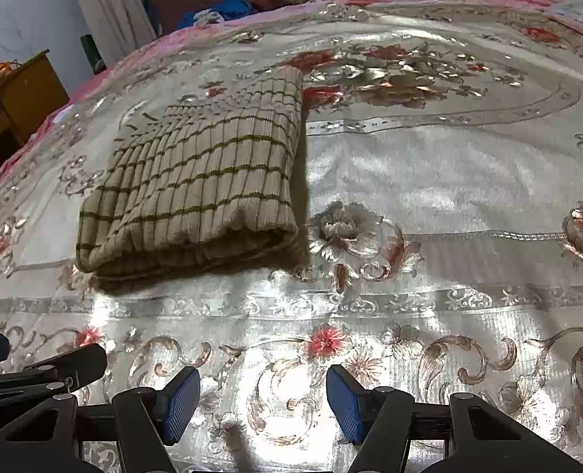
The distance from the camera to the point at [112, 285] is 27.1 cm.
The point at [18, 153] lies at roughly 74.7 cm from the camera.
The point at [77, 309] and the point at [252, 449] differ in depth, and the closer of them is the point at [252, 449].
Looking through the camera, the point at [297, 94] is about 36.4 cm away.
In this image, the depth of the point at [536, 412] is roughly 14.2 cm.
